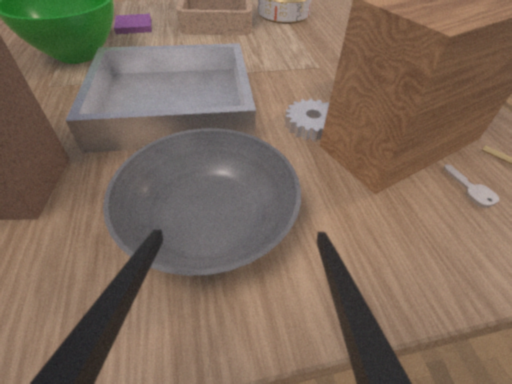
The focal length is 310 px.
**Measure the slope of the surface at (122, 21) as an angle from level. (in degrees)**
Approximately 0°.

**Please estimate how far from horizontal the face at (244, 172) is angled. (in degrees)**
Approximately 40°.

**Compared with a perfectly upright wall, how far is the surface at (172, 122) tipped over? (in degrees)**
Approximately 0°.

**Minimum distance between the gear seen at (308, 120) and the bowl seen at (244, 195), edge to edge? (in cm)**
Approximately 6.0cm.

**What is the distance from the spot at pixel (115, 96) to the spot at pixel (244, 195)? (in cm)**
Approximately 18.6cm.

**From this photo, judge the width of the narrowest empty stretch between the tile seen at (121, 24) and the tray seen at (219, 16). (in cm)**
Approximately 4.0cm.

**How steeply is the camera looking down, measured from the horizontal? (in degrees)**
Approximately 48°.

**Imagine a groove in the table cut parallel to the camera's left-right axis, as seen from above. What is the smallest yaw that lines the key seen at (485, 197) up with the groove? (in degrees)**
Approximately 66°.

